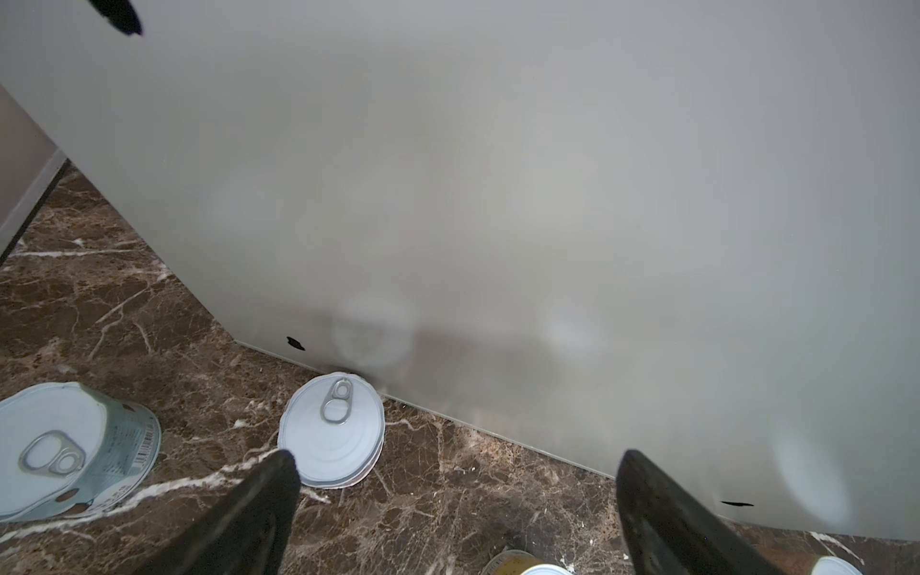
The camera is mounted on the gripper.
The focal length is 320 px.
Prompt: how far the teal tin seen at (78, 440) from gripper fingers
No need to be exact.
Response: 0.27 meters

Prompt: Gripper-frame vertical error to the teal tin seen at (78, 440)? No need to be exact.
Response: 0.09 meters down

